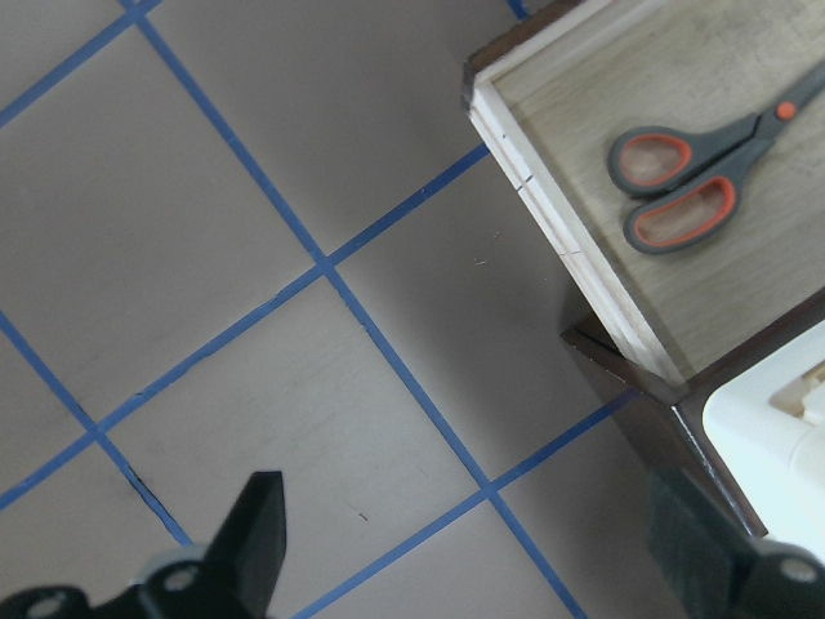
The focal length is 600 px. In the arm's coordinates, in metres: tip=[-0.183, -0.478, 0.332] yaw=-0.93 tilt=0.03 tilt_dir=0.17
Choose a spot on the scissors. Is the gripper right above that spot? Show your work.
Scissors: at (694, 173)
Going straight down, the gripper lands at: (426, 347)
Error right in the picture: about 0.158 m
Error up in the picture: about 0.122 m
Picture right, in the arm's axes = (cos(yaw), sin(yaw)) = (cos(-0.93), sin(-0.93)) = (0.598, -0.802)
Picture up, in the arm's axes = (-sin(yaw), cos(yaw)) = (0.802, 0.598)
Move = error right * picture right + error up * picture up = 0.158 * (0.598, -0.802) + 0.122 * (0.802, 0.598) = (0.192, -0.054) m
Target = tip + move = (-0.183, -0.478) + (0.192, -0.054) = (0.009, -0.532) m
Distance to move = sqrt(0.192^2 + (-0.054)^2) = 0.199 m
Lined up (within 0.02 m)? 0.199 >= 0.02, so no
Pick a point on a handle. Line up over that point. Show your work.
Handle: at (691, 213)
Going straight down, the gripper lands at: (426, 347)
Error right in the picture: about 0.159 m
Error up in the picture: about 0.099 m
Picture right, in the arm's axes = (cos(yaw), sin(yaw)) = (cos(-0.93), sin(-0.93)) = (0.598, -0.802)
Picture up, in the arm's axes = (-sin(yaw), cos(yaw)) = (0.802, 0.598)
Move = error right * picture right + error up * picture up = 0.159 * (0.598, -0.802) + 0.099 * (0.802, 0.598) = (0.174, -0.068) m
Target = tip + move = (-0.183, -0.478) + (0.174, -0.068) = (-0.009, -0.546) m
Distance to move = sqrt(0.174^2 + (-0.068)^2) = 0.187 m
Lined up to begin with (within 0.02 m)? 0.187 >= 0.02, so no
